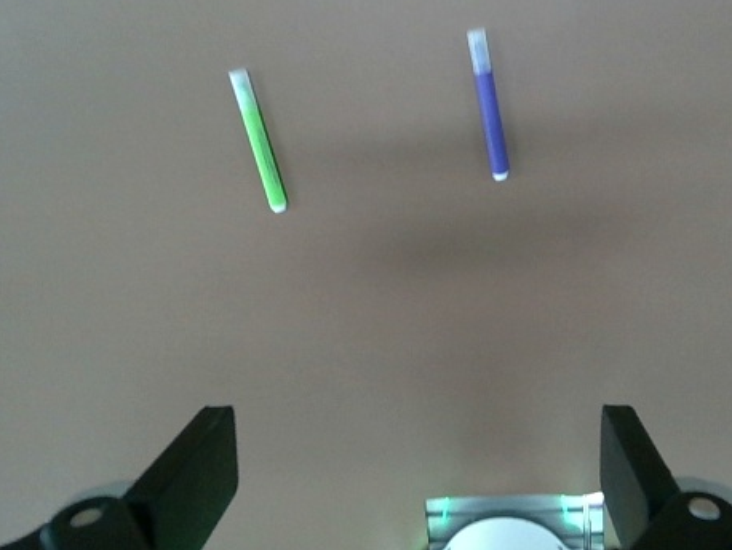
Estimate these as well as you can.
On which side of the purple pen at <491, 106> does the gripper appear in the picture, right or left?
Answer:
Left.
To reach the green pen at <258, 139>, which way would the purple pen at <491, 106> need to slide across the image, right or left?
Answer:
Left.
